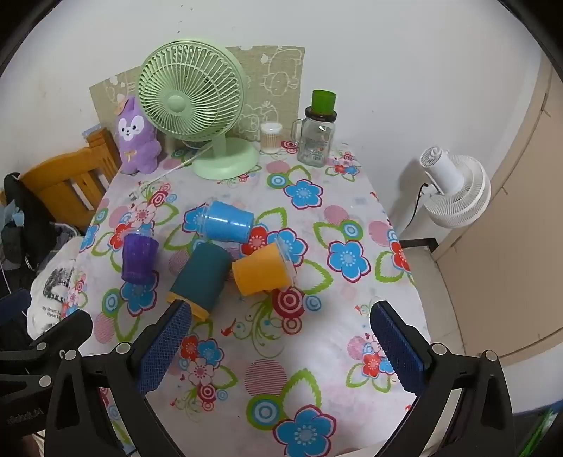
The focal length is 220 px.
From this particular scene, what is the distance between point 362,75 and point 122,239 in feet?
2.341

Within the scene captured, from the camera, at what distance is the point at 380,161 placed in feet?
2.234

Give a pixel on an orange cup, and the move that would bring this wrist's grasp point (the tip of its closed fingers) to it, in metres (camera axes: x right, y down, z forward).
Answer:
(262, 269), offset (-0.024, 0.002, 0.159)

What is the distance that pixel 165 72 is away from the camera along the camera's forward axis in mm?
225

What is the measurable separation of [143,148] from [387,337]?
23.73 inches

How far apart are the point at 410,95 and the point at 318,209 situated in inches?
19.58

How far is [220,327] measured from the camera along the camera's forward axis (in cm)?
29.3

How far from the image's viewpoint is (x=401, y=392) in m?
0.234

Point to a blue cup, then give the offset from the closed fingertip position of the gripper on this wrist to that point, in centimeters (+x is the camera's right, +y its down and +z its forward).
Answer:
[227, 221], offset (-8.4, -6.6, 20.7)

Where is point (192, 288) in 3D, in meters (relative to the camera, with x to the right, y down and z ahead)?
(-0.117, 0.065, 0.269)

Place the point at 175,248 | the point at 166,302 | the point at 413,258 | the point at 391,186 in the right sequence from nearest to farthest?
the point at 166,302 → the point at 175,248 → the point at 391,186 → the point at 413,258

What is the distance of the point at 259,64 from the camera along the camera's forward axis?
1.304ft

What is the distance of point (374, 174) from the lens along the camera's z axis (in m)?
0.730

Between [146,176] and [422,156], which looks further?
[422,156]

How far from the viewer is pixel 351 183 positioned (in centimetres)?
48.6

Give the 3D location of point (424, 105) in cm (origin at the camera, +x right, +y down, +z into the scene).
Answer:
(46.9, -43.6, 48.3)

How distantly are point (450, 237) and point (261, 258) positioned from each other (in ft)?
4.336

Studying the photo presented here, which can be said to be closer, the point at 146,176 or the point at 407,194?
the point at 146,176

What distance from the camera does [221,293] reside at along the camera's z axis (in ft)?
1.061
